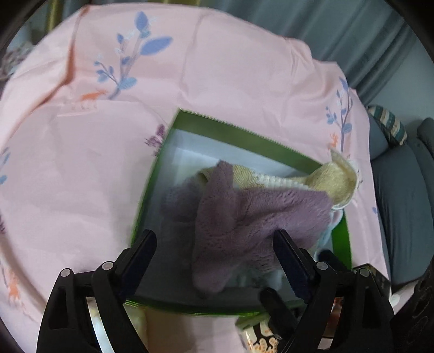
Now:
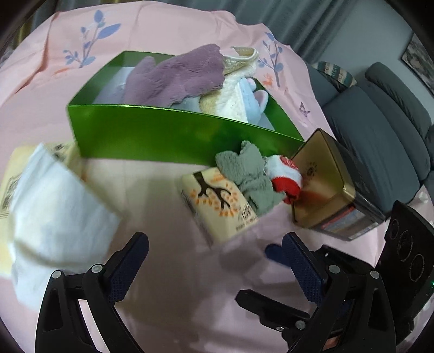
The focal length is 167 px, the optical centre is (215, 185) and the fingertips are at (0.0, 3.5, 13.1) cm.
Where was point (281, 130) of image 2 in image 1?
[338, 255]
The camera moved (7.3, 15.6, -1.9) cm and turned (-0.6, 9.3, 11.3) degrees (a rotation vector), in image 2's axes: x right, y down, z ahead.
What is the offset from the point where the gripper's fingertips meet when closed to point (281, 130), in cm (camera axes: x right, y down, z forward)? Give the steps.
In image 1: (338, 255)
Lens distortion: too large to triangulate
Estimated depth ~ 23.1 cm
Right of the camera ~ 10.0 cm
Down from the camera ~ -8.4 cm
From the fingertips = (right, down, depth) - fingertips = (10.0, -8.4, 23.1) - (0.0, 3.5, 13.1) = (10.0, -11.9, 10.0) cm
Between the fingers? no
